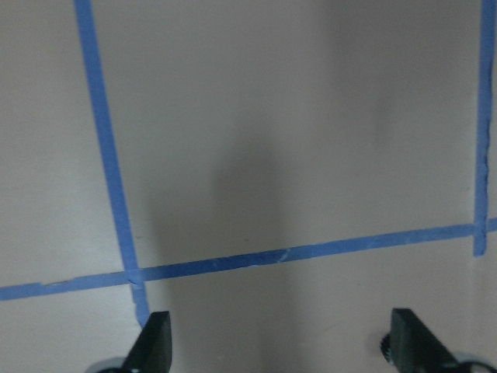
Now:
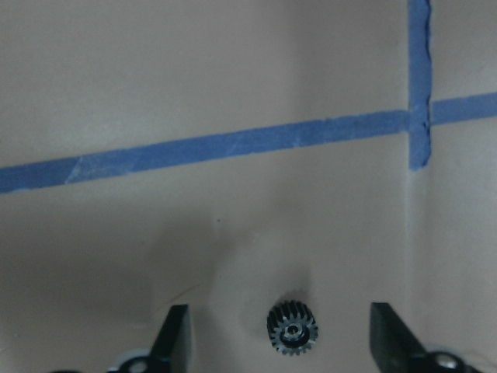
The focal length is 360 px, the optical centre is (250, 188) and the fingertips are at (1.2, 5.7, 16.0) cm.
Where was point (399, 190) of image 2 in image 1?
[466, 269]
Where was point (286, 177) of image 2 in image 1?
[400, 260]
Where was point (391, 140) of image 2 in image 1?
[462, 240]
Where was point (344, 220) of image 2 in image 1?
[431, 285]
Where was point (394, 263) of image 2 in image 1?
[460, 312]
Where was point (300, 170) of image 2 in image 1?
[408, 256]
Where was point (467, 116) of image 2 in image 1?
out of view
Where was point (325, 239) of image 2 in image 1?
[419, 297]
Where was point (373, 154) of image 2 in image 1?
[451, 248]
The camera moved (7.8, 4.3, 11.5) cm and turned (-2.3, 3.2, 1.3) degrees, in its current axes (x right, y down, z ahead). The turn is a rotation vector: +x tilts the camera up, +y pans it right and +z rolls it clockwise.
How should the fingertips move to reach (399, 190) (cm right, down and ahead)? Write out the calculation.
Match in image 1: (466, 269)
Lens distortion: small
Without the rotation = (466, 269) rotated by (2.3, -3.2, -1.3) degrees = (440, 247)
Shift in y = 247 − 190 = 57 px
Pixels from centre = 247 − 188 = 59 px
Depth = (focal length × move down − pixels from centre × move ahead) ÷ shift = (360 × 4.3 − 59 × 11.5) ÷ 57 = (1548 − 678.5) ÷ 57 = 869.5 ÷ 57 = 15.3 cm
Right of the camera = (x − centre x) × depth ÷ focal length = (399 − 250) × 15.3 ÷ 360 = 6.3 cm
Down from the camera = (y − centre y) × depth ÷ focal length = (190 − 188) × 15.3 ÷ 360 = 0.1 cm
From the fingertips = (right, down, depth) − fingertips = (6.3, 0.1, 15.3) − (1.2, 5.7, 16.0) = (5.1, -5.6, -0.7) cm
Would the fingertips close on that exact spot? no
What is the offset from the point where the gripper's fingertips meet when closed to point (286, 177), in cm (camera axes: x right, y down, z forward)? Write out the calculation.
Match in image 1: (400, 260)
Lens distortion: small
Without the rotation = (400, 260) rotated by (2.3, -3.2, -1.3) degrees = (377, 241)
Shift in x = 377 − 286 = 91 px
Pixels from centre = 377 − 250 = 127 px
Depth = (focal length × move right − pixels from centre × move ahead) ÷ shift = (360 × 7.8 − 127 × 11.5) ÷ 91 = (2808 − 1460.5) ÷ 91 = 1347.5 ÷ 91 = 14.8 cm
Right of the camera = (x − centre x) × depth ÷ focal length = (286 − 250) × 14.8 ÷ 360 = 1.5 cm
Down from the camera = (y − centre y) × depth ÷ focal length = (177 − 188) × 14.8 ÷ 360 = -0.5 cm
From the fingertips = (right, down, depth) − fingertips = (1.5, -0.5, 14.8) − (1.2, 5.7, 16.0) = (0.3, -6.2, -1.2) cm
Would the fingertips close on that exact spot? no
